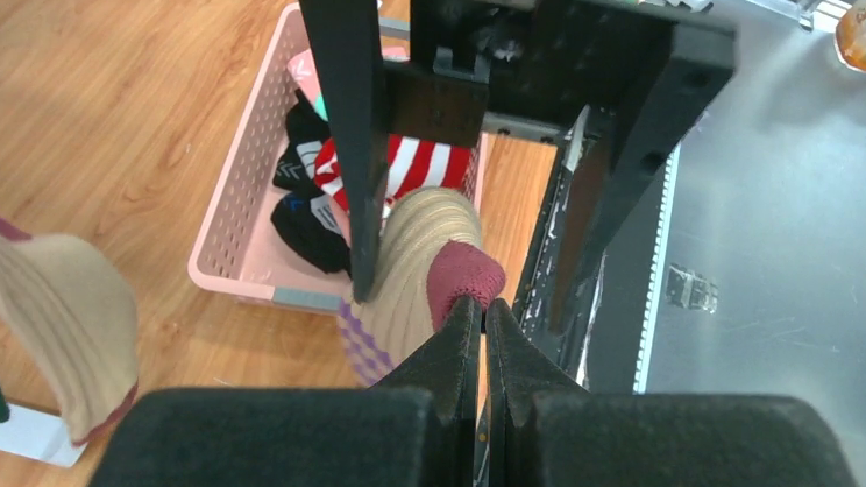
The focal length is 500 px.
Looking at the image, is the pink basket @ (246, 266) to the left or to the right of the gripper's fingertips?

Left

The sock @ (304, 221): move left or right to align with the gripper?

Right

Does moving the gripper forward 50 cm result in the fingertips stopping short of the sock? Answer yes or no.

No

